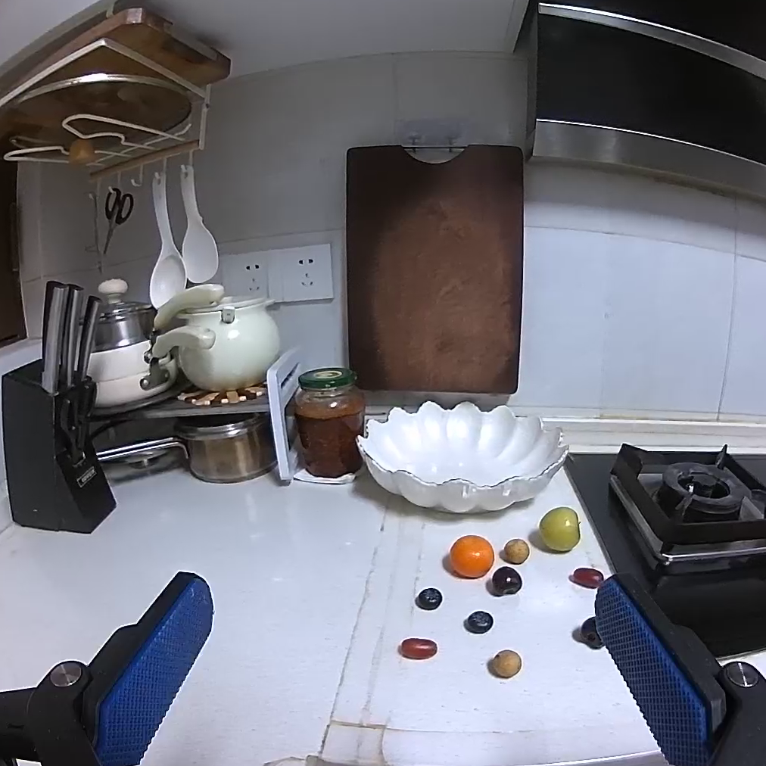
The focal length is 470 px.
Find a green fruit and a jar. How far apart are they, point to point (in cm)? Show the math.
Green fruit: pixel (558, 529), depth ≈ 47.4 cm
Jar: pixel (330, 421), depth ≈ 63.4 cm
Offset in the image plane ≈ 29.3 cm
Depth offset = 63.4 − 47.4 = 16.0 cm
Distance = √(offset in the image plane² + depth offset²) = √(29.3² + 16.0²) = 33.4 cm
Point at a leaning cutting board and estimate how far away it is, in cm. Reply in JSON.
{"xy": [434, 270], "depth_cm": 66.8}
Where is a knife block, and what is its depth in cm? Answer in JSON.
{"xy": [57, 452], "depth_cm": 47.8}
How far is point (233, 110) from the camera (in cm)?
60.6
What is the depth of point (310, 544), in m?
0.523
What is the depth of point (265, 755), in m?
0.267
